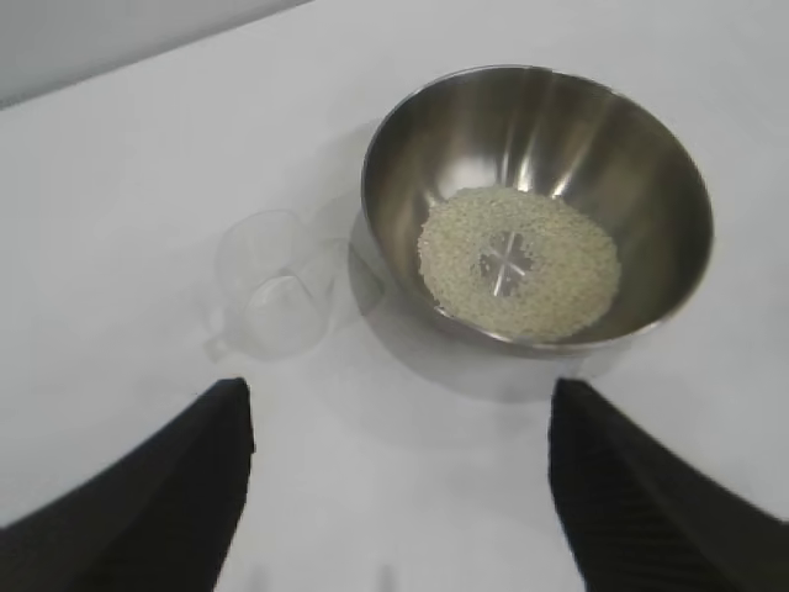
For the bowl, the width is 20.7 centimeters.
Relative to the camera, the bowl sits at a depth of 47.1 centimeters.
